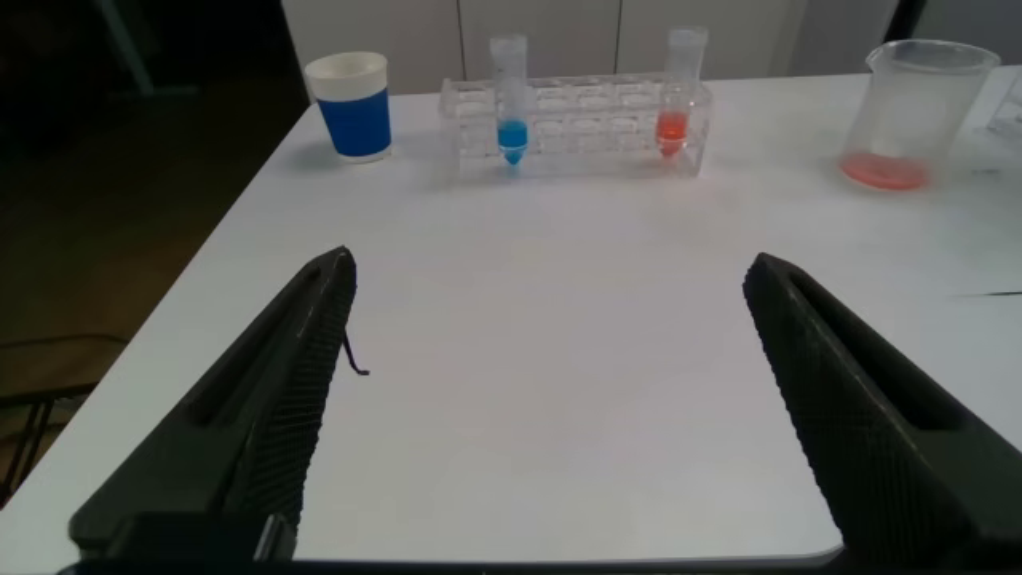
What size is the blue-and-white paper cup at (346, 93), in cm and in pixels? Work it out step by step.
Physical span ≈ 10.7 cm
Edges: (345, 53), (350, 161)
Span in the image = √((350 − 345)² + (161 − 53)²) = 108 px
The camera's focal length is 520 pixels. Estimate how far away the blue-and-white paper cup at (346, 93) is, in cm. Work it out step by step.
Depth = focal length × physical span / span in the image = 520 × 10.7 / 108 = 51.5 cm
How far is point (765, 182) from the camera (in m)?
0.47
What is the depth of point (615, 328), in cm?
34.0
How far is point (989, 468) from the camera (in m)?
0.07
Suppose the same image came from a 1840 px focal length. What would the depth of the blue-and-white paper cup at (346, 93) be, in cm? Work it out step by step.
Depth = focal length × physical span / span in the image = 1840 × 10.7 / 108 = 182.3 cm
